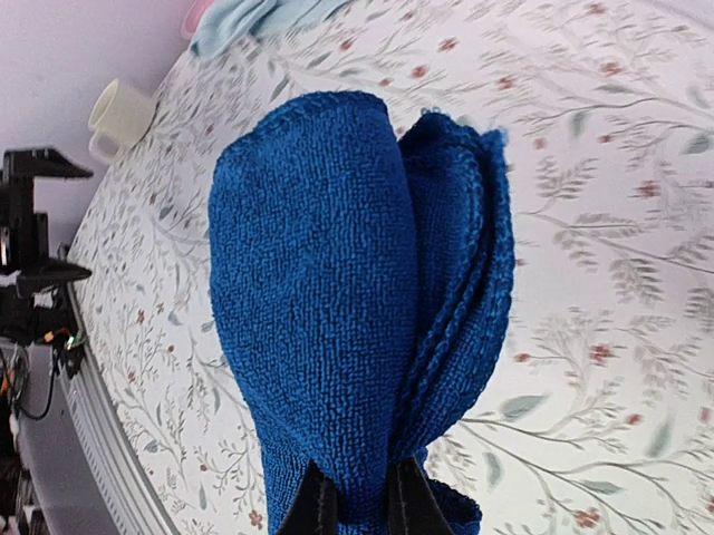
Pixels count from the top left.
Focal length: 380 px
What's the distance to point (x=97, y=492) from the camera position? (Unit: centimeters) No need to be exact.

The estimated depth of point (x=97, y=492) from the camera is 40 centimeters.

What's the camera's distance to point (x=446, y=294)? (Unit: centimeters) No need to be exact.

From the viewpoint of this photo, point (x=446, y=294) is 8 centimeters away.

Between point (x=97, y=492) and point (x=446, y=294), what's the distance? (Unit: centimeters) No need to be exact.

Point (x=97, y=492) and point (x=446, y=294) sit about 61 centimeters from each other.

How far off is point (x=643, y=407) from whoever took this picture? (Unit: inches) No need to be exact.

The range from the camera to point (x=643, y=407) is 7 inches.

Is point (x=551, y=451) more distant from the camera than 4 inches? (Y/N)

Y

